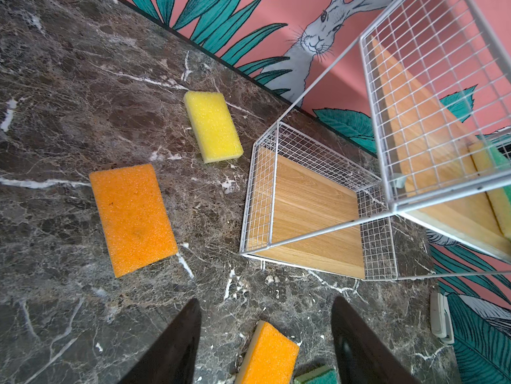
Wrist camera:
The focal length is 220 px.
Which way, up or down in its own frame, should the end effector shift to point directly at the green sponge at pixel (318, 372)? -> down
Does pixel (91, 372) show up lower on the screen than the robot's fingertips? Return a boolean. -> true
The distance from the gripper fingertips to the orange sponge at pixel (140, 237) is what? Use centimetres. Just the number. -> 21.8
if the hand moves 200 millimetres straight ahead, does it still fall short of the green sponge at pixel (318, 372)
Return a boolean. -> false
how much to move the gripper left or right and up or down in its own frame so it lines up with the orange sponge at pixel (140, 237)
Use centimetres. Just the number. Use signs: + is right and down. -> (-14.8, 7.8)
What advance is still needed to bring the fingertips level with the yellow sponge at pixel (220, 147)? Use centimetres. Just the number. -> 28.3
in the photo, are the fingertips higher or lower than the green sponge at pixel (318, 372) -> higher
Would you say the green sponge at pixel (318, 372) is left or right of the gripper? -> right
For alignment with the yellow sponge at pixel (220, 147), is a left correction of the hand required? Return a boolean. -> true
